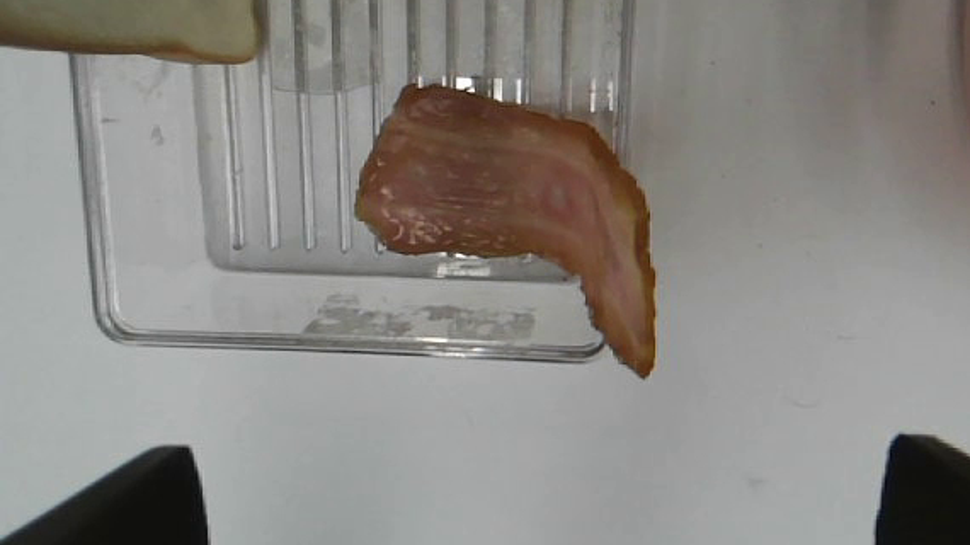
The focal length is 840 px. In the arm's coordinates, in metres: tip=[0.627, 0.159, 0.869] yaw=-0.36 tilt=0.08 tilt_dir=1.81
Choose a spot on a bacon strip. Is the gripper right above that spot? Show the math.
Bacon strip: pixel (513, 206)
Spot straight below the gripper: (554, 262)
Gap right in the image ~ -0.013 m
Gap up in the image ~ 0.014 m
Image right, in the arm's axes = (cos(yaw), sin(yaw)) = (cos(-0.36), sin(-0.36)) = (0.936, -0.352)
Image up, in the arm's axes = (-sin(yaw), cos(yaw)) = (0.352, 0.936)
Move = gap right * image right + gap up * image up = -0.013 * (0.936, -0.352) + 0.014 * (0.352, 0.936) = (-0.007, 0.018) m
Target = tip + move = (0.627, 0.159) + (-0.007, 0.018) = (0.620, 0.177) m
Length of the move = sqrt((-0.007)**2 + 0.018**2) = 0.019 m
Lined up (within 0.02 m)? 0.019 < 0.02, so yes
